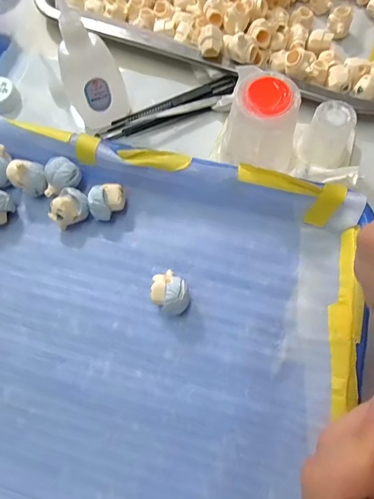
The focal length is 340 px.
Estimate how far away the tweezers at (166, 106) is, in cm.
28.5
